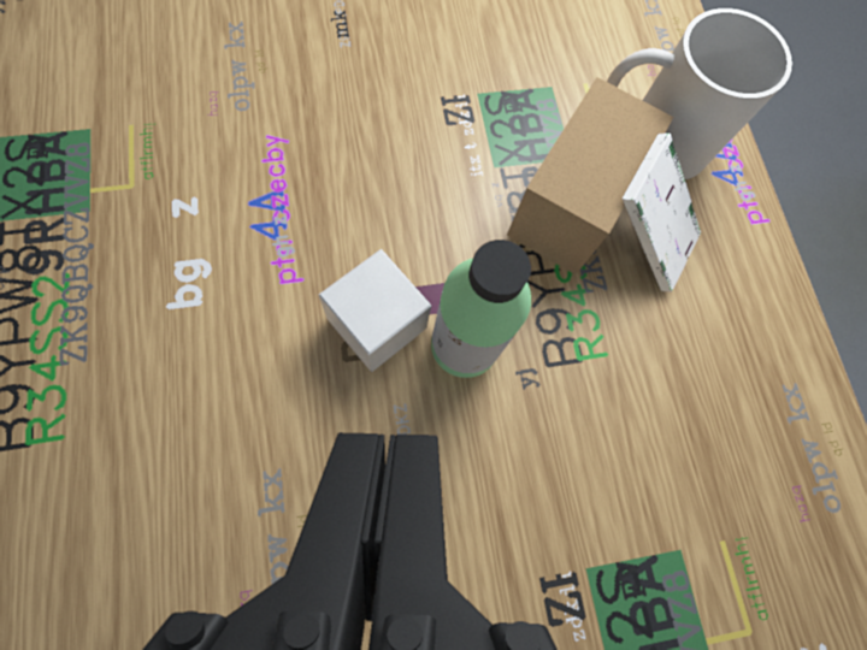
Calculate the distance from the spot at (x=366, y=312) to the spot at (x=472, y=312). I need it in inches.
4 inches
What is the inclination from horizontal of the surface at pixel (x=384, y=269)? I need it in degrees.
0 deg
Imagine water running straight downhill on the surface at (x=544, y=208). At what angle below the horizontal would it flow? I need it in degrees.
90 deg
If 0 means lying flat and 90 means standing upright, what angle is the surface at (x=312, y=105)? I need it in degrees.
0 deg
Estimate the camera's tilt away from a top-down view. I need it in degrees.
18 deg
